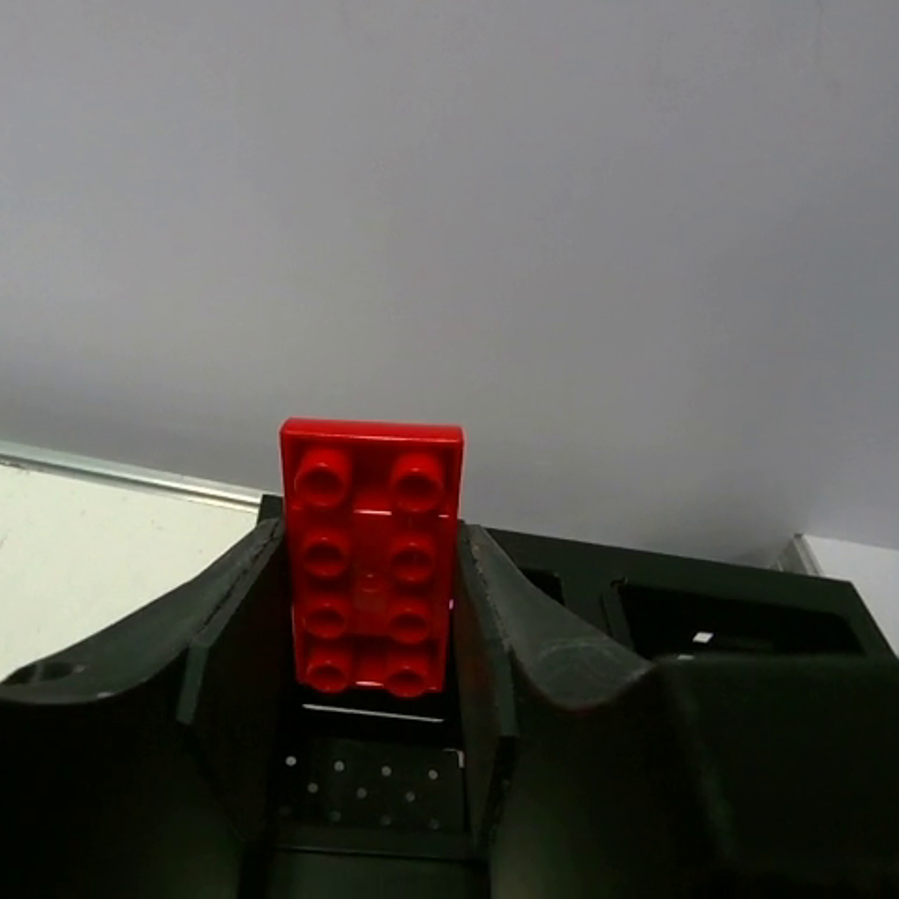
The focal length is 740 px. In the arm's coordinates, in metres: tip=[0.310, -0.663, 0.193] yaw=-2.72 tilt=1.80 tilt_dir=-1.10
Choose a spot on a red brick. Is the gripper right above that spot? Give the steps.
Red brick: pixel (371, 557)
Going straight down, the gripper lands at: (285, 891)
Gap right in the picture ≈ -0.001 m
Gap up in the picture ≈ -0.013 m (measured parallel to the ground, though from here the point appears above the landing spot)
Picture right, in the arm's axes = (cos(yaw), sin(yaw)) = (cos(-2.72), sin(-2.72)) = (-0.912, -0.409)
Picture up, in the arm's axes = (-sin(yaw), cos(yaw)) = (0.409, -0.912)
Move = gap right × picture right + gap up × picture up = -0.001 × (-0.912, -0.409) + (-0.013) × (0.409, -0.912) = (-0.004, 0.012) m
Goal = tip + move = (0.310, -0.663) + (-0.004, 0.012) = (0.306, -0.651) m
Length of the move = √((-0.004)² + 0.012²) = 0.013 m
Lined up (within 0.02 m)? 0.013 < 0.02, so yes
